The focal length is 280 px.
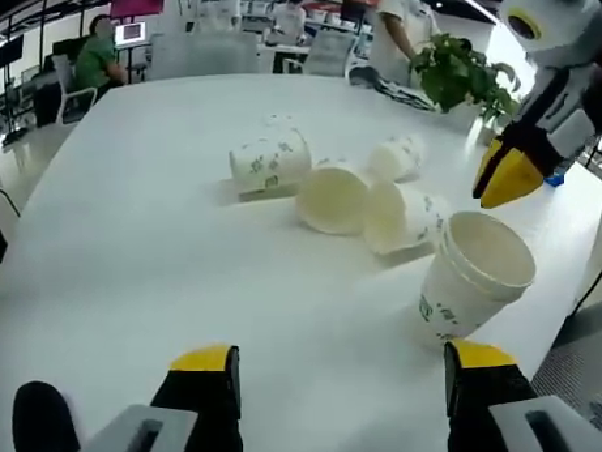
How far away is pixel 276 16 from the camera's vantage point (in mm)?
3128

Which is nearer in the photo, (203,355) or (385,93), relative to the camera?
(203,355)

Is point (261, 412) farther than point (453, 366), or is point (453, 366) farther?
point (261, 412)

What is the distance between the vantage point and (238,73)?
3.218ft

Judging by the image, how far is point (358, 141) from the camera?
1.692 feet

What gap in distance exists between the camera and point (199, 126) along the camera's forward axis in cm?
49.9

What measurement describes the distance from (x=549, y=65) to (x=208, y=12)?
2.428 m

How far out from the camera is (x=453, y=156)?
54.6 centimetres

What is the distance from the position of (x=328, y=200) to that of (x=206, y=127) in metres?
0.350

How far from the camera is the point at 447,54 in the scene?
24.12 inches

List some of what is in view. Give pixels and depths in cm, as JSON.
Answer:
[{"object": "scattered cups", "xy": [337, 196], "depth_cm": 27.2}, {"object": "table", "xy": [152, 246], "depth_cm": 25.2}]

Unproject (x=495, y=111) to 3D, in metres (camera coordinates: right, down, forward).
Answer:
(0.589, -0.358, 0.645)

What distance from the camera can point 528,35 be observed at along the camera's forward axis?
107 millimetres

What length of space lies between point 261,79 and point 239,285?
3.053 feet

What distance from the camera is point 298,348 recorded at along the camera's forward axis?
192mm

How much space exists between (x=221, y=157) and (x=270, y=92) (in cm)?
48.0

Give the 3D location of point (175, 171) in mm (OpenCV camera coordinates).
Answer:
(-181, -75, 362)

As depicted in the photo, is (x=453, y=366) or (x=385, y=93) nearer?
(x=453, y=366)
